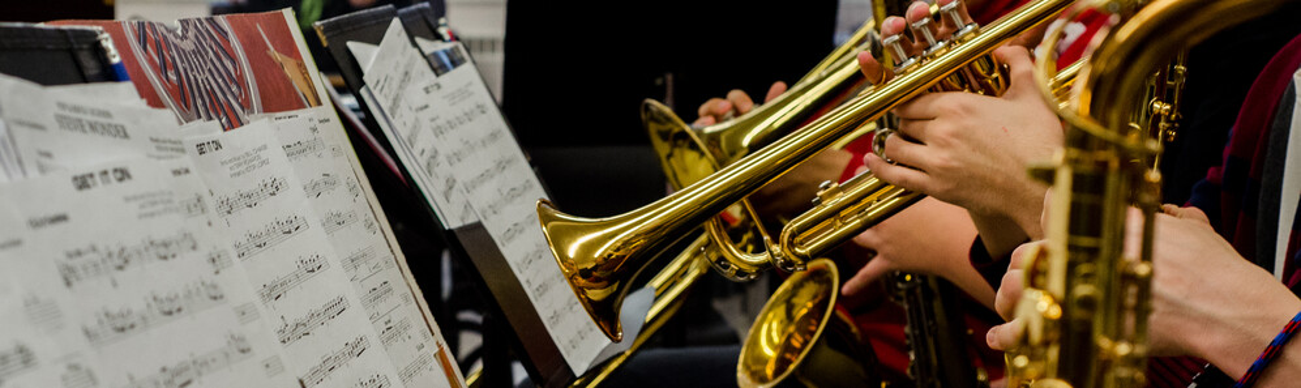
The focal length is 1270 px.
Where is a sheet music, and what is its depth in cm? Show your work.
Pixel: (482, 178)
Endpoints: (388, 32), (594, 358)
Size in pixels = √((594 - 388)² + (358 - 32)²) = 386 px
True size ≈ 29.0 cm
Depth = focal length × true size / size in pixels = 1270 × 29.0 / 386 = 95.4 cm
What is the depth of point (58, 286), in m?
0.551
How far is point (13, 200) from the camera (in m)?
0.544
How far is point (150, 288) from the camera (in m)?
0.584
